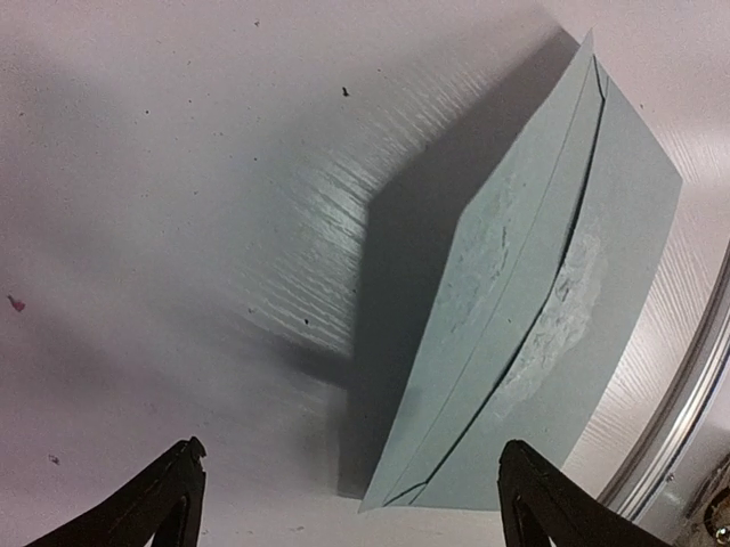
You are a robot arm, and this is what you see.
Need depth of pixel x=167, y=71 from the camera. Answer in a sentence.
The depth is 9.0 cm.
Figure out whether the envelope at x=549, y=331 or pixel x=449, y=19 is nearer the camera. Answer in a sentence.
It's pixel x=449, y=19.
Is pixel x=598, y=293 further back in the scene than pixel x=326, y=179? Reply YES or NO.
YES
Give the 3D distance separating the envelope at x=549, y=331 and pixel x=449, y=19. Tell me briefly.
approx 13.2 cm
